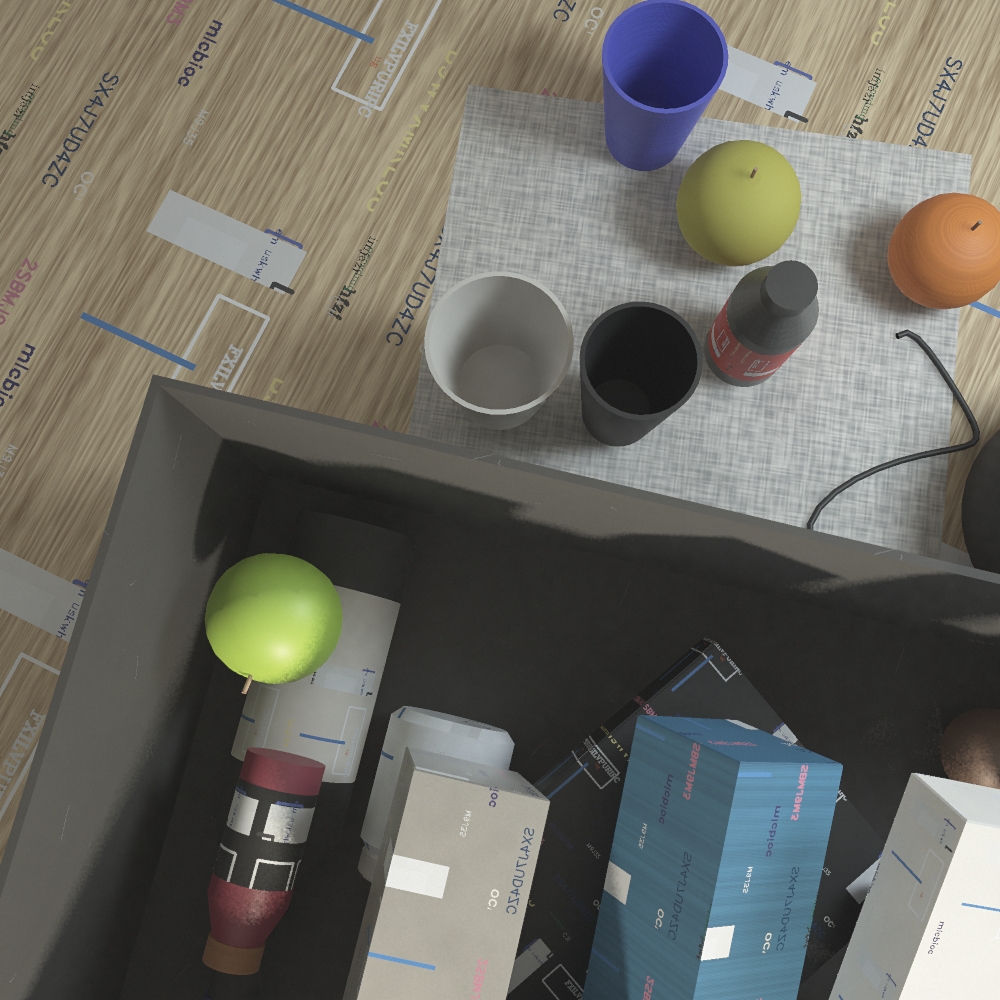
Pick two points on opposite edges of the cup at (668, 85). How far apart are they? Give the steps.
Actual span ~ 7.6 cm
Endpoints: (603, 85), (719, 85)
Span in pixels = 719 - 603 = 116 px
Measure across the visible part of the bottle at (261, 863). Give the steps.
Actual span ~ 4.3 cm
Endpoints: (218, 852), (297, 873)
Span in pixels = sqrt((297 - 218)**2 + (873 - 852)**2) = 82 px
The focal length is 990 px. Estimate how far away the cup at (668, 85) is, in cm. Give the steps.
Distance = focal length * actual span / span in pixels = 990 * 7.6 / 116 = 64.9 cm
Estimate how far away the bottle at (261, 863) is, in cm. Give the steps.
Distance = focal length * actual span / span in pixels = 990 * 4.3 / 82 = 51.9 cm
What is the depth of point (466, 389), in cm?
67.5
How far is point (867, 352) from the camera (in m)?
0.683
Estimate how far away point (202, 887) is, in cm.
62.3
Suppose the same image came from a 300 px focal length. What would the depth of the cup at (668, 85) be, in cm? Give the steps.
Distance = focal length * actual span / span in pixels = 300 * 7.6 / 116 = 19.7 cm
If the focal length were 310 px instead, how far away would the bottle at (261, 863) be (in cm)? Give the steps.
Distance = focal length * actual span / span in pixels = 310 * 4.3 / 82 = 16.3 cm
